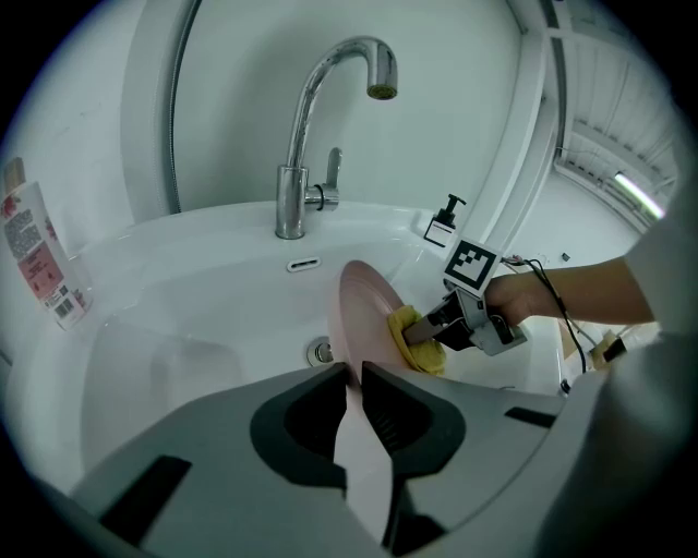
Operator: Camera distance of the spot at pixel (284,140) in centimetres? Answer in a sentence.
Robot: The depth is 30.2 centimeters.
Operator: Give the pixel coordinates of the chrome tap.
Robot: (291,202)
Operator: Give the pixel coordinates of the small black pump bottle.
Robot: (441,225)
